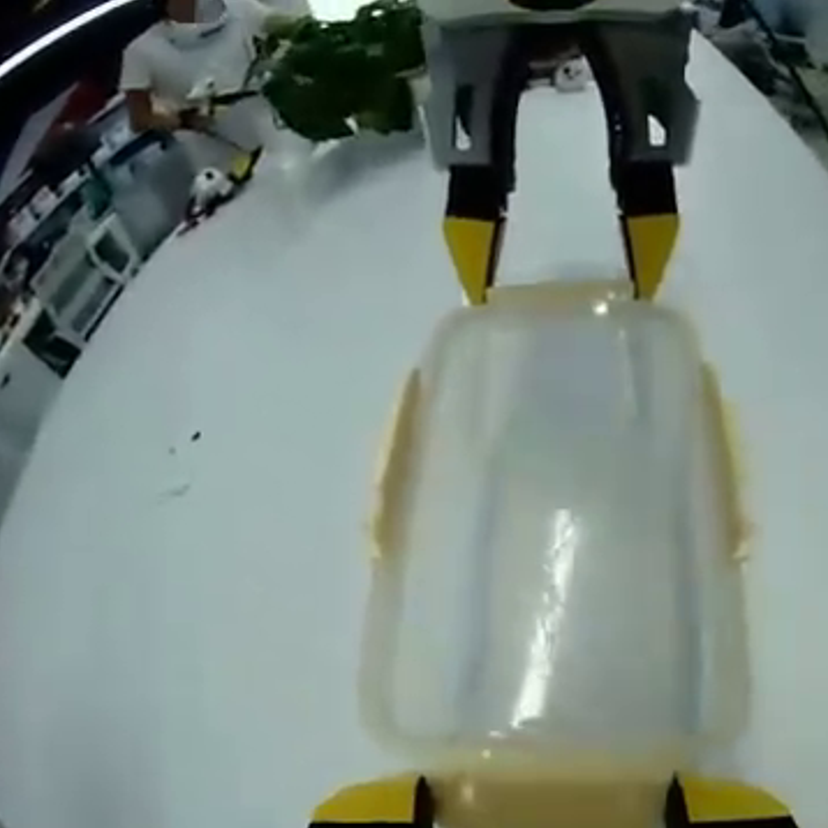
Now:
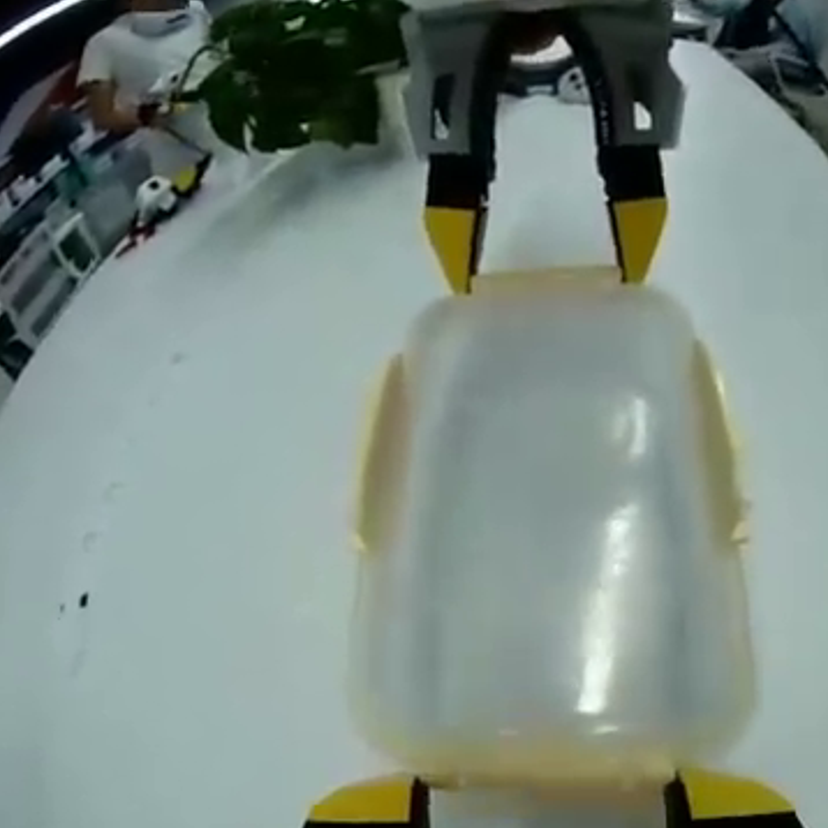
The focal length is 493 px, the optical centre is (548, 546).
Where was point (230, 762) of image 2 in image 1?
[322, 495]
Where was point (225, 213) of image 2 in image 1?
[285, 191]
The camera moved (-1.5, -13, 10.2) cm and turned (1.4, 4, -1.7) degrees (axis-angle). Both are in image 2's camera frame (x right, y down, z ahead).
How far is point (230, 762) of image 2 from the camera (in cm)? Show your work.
Same point in image 1: (322, 495)
Lens distortion: too large to triangulate
Depth by eye ≈ 17.7 cm
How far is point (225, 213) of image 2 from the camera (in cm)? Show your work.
Same point in image 1: (285, 191)
Lens distortion: too large to triangulate
Depth by eye ≈ 43.2 cm
